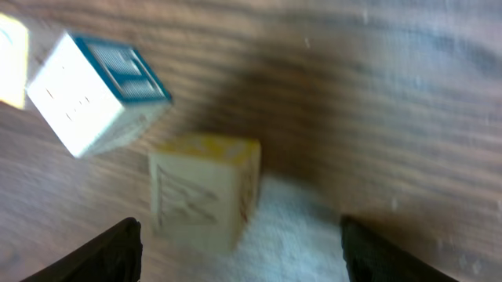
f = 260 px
tool tip to the cube at pixel (205, 164), distance please 3.7 cm.
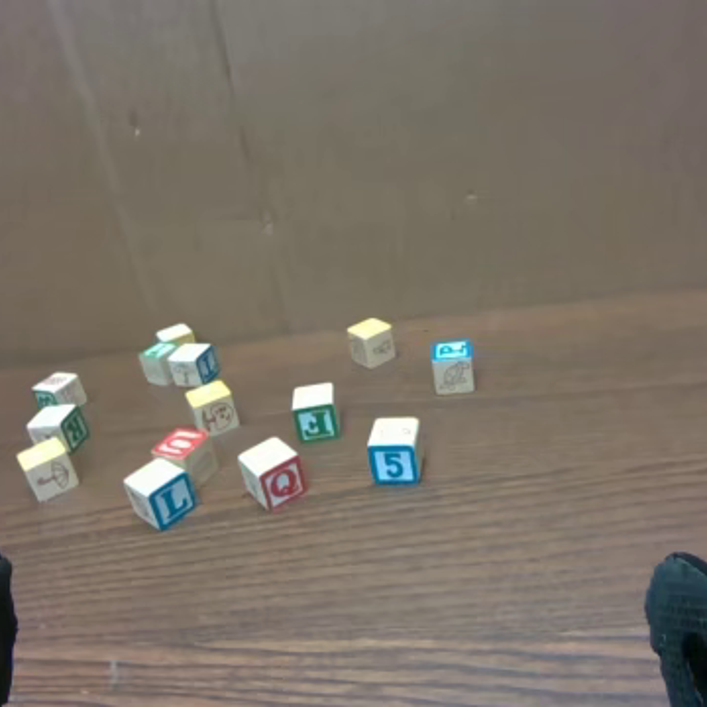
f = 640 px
tool tip to the acorn-marked cube at pixel (270, 464), distance please 31.0 cm.
